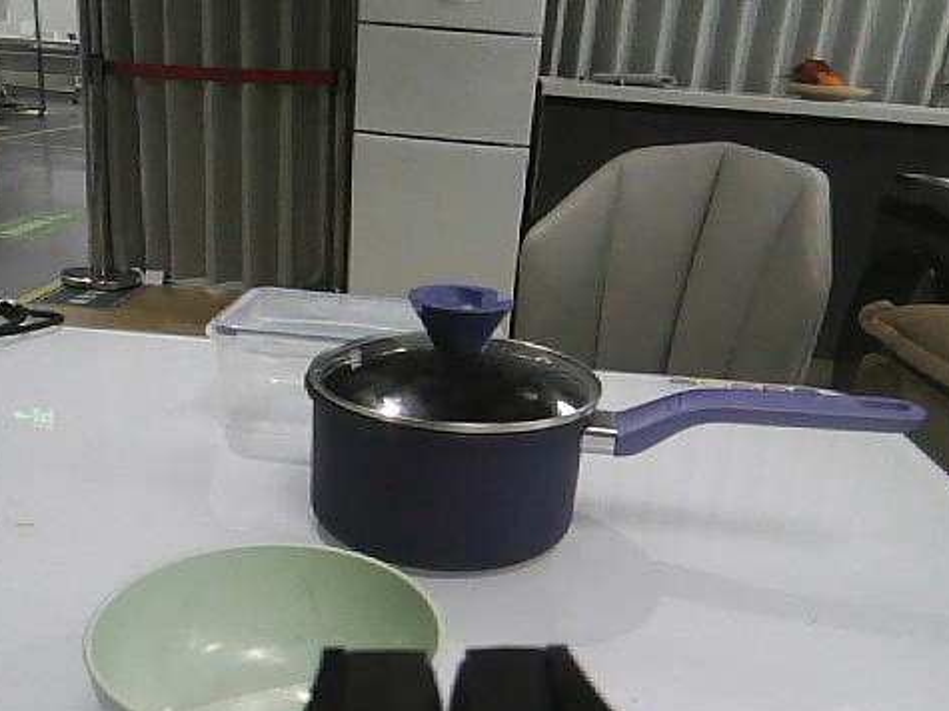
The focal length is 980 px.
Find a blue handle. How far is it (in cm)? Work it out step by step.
Pixel: (648, 424)
Edges: (616, 426), (908, 402)
Size in the image = sqrt((908 - 616)^2 + (426 - 402)^2) = 293 px
Real size: about 16.2 cm
Distance = focal length * real size / size in the image = 980 * 16.2 / 293 = 54.2 cm
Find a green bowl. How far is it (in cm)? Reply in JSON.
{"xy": [200, 654], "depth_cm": 46.0}
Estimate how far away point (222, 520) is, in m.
0.587
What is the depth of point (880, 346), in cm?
172.5
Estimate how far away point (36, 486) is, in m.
0.610
